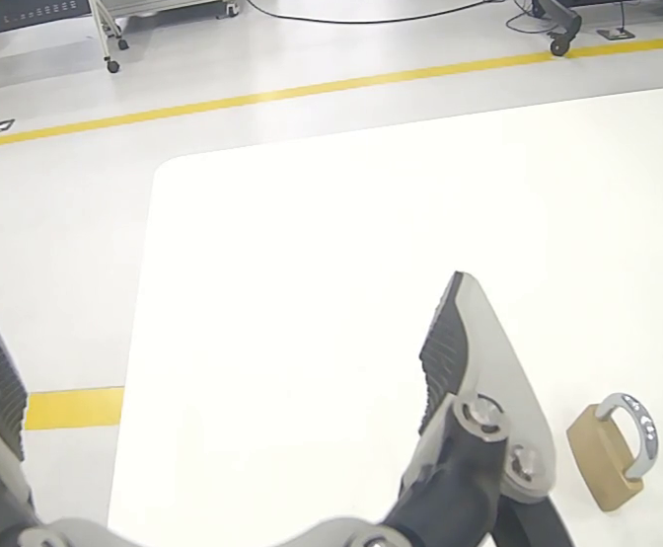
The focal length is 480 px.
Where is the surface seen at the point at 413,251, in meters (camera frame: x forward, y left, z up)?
(0.400, -0.064, 0.018)

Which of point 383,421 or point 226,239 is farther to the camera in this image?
point 226,239

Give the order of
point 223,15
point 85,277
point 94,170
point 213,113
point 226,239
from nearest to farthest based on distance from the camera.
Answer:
point 226,239
point 85,277
point 94,170
point 213,113
point 223,15

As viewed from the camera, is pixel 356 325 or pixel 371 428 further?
pixel 356 325

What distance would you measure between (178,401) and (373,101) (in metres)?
1.908

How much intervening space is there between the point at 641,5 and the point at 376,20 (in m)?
1.267

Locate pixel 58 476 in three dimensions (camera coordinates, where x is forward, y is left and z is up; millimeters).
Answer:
(941, 591, -454)

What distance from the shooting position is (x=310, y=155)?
48.9cm

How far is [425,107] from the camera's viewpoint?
6.421ft

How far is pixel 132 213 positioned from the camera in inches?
60.89

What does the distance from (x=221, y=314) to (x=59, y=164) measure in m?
1.832

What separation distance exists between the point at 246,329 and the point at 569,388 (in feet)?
0.685

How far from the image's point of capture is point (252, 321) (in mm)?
353

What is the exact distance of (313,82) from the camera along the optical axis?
2160mm

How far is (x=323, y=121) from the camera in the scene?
1.922 m

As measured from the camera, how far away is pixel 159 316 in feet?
1.157

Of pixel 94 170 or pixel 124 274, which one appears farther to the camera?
pixel 94 170

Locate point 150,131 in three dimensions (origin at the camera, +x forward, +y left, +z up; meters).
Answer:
(1.924, 0.772, 0.618)

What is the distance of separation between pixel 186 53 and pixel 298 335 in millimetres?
2603

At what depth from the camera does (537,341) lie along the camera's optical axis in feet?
1.135

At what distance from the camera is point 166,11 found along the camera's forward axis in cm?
302.9

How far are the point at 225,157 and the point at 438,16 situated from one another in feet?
8.343

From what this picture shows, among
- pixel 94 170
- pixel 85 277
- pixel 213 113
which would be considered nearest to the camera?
pixel 85 277
